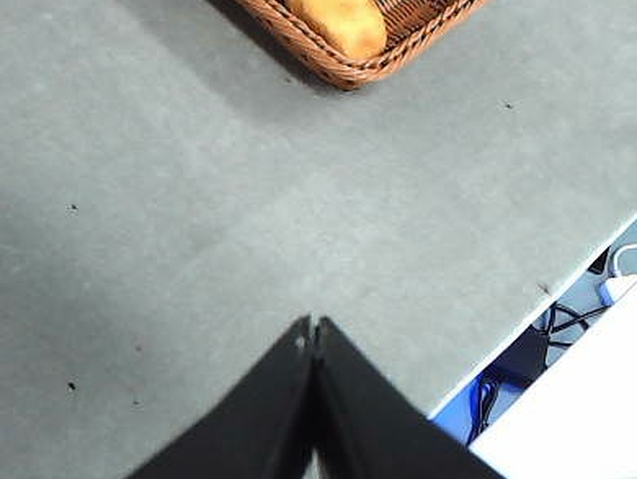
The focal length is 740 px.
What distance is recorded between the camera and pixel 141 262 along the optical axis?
484mm

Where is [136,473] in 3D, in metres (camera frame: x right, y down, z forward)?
(-0.020, 0.025, 0.083)

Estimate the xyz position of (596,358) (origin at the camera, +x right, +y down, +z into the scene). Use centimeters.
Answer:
(18.8, 8.0, 51.0)

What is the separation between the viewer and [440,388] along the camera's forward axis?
0.477 m

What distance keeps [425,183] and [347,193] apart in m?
0.061

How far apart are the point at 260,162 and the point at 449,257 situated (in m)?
0.151

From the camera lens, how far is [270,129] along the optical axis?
546 mm

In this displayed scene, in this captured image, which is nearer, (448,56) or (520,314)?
(520,314)

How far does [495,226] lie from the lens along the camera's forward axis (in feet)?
1.771

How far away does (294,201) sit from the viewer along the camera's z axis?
52.2cm

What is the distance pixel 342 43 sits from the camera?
20.62 inches

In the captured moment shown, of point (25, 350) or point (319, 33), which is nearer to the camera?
point (25, 350)

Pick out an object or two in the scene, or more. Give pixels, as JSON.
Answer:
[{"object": "white power strip", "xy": [623, 283]}]

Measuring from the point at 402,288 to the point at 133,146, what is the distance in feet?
0.701

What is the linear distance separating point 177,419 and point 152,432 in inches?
0.61

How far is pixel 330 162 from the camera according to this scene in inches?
21.33

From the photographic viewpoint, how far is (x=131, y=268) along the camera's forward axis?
481 mm
